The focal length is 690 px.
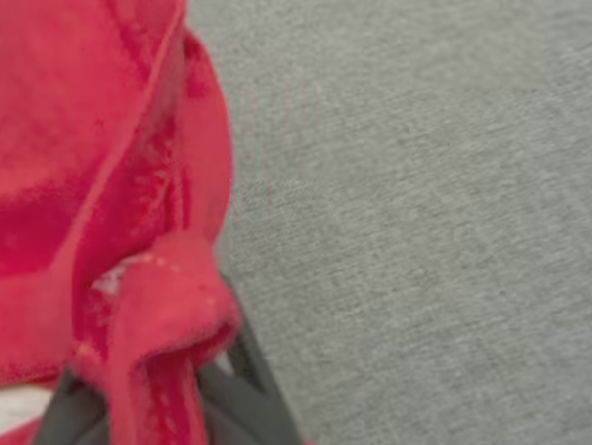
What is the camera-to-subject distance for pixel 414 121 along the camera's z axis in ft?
0.652

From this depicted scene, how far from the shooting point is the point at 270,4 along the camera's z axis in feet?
0.747

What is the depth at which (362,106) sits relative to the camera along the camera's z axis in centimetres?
20.1

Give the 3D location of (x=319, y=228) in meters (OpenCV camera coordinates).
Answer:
(0.005, 0.002, 0.175)

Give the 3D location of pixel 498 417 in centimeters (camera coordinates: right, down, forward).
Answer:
(4.0, 4.0, 15.2)

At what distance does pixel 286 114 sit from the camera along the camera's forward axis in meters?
0.197

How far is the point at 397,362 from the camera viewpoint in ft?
0.514

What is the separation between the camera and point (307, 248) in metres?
0.171

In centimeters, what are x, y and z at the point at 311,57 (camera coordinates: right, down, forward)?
(0.4, -4.9, 21.3)

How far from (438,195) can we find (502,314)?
3.4cm

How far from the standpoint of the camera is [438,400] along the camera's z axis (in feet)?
0.500

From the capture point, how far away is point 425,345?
16.0cm

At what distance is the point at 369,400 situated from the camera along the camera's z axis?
0.151 metres
